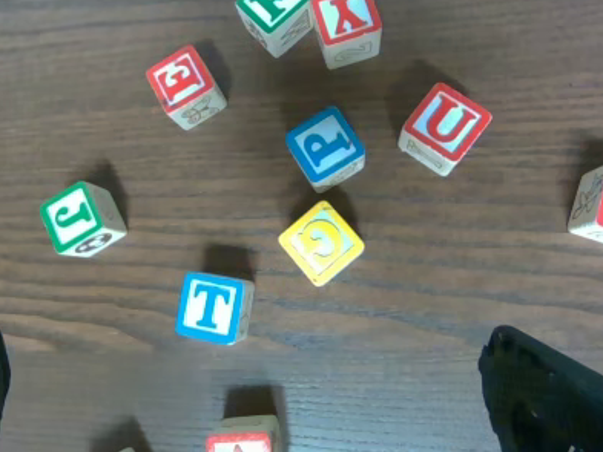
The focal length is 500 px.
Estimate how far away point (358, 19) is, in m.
0.251
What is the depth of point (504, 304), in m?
0.238
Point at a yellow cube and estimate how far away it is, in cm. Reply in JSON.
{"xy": [322, 245], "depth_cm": 23.3}
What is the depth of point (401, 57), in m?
0.273
